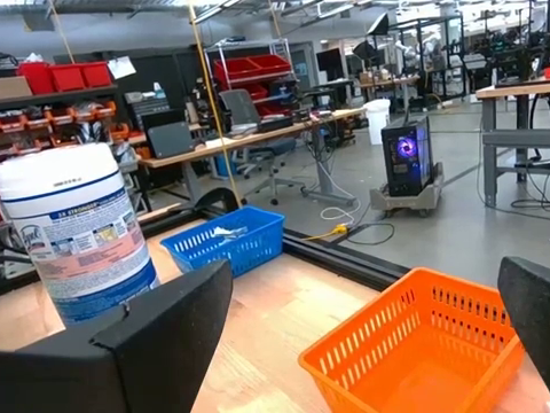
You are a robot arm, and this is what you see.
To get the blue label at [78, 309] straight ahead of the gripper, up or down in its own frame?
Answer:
The gripper should go down.
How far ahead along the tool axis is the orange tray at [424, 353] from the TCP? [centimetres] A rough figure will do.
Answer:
Approximately 16 centimetres.
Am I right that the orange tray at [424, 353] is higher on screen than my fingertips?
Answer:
No.
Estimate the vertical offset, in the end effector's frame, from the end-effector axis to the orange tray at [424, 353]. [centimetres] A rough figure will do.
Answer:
Move the gripper 18 centimetres down.
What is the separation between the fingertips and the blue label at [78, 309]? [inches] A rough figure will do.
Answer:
It measures 13 inches.
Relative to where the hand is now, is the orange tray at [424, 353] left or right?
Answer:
From what I can see, right.
